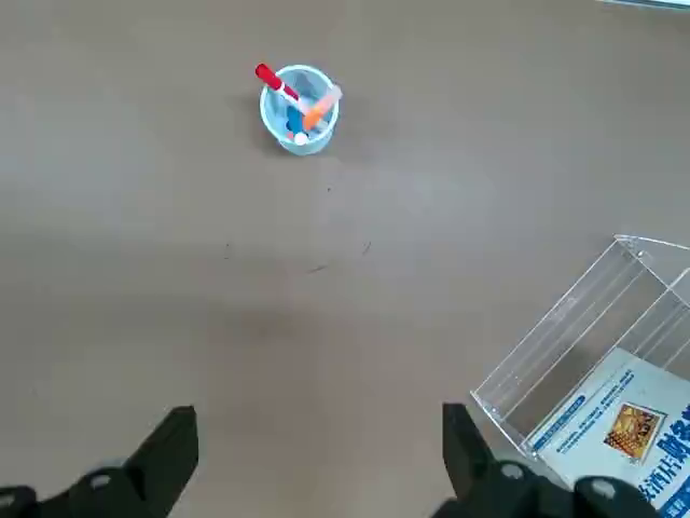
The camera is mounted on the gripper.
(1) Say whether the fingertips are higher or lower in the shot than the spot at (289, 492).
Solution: The fingertips are higher in the shot.
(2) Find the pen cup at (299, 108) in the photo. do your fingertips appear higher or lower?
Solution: In the photo, the fingertips appear lower than the pen cup at (299, 108).
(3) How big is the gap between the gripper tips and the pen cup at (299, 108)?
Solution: 0.424 metres, roughly.
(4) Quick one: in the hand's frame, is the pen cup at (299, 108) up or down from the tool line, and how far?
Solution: Move 0.197 metres up.
